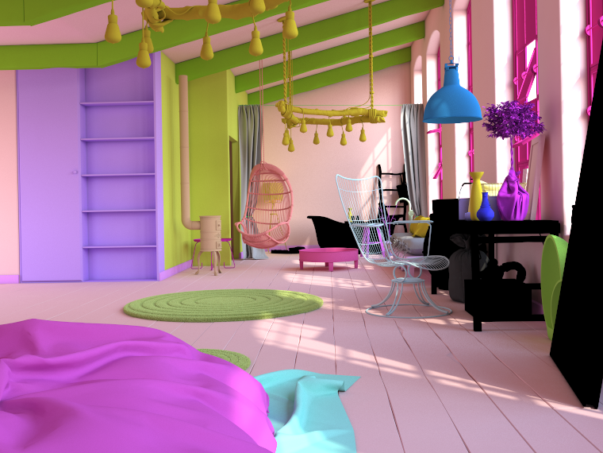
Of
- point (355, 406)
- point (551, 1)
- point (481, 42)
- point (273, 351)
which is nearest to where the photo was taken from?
point (355, 406)

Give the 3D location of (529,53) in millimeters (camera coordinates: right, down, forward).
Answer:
(2367, -1791, 7243)

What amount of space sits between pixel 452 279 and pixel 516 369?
278cm

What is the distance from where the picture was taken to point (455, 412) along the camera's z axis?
328 centimetres

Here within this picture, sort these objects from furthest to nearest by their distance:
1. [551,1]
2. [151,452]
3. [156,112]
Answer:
[156,112], [551,1], [151,452]

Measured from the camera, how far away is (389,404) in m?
3.46

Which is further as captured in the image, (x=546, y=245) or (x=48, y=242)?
(x=48, y=242)

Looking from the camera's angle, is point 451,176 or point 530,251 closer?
point 530,251

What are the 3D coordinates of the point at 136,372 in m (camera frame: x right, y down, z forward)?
(-0.60, 0.53, 2.57)

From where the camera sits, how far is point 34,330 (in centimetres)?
296

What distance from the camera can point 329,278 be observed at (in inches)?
359

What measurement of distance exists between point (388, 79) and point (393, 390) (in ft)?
37.6

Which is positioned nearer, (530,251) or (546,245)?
(546,245)

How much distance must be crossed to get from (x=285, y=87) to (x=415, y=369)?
242 inches

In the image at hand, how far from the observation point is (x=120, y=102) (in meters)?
9.14

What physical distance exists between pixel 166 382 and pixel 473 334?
127 inches

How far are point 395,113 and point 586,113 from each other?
934 centimetres

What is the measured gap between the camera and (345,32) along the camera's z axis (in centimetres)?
1021

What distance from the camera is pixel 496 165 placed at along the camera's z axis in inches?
287

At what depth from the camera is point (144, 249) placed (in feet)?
30.9

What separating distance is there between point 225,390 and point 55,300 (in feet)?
17.4

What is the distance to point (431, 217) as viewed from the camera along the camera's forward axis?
731cm

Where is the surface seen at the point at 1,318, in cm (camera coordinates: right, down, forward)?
(-269, 82, 633)
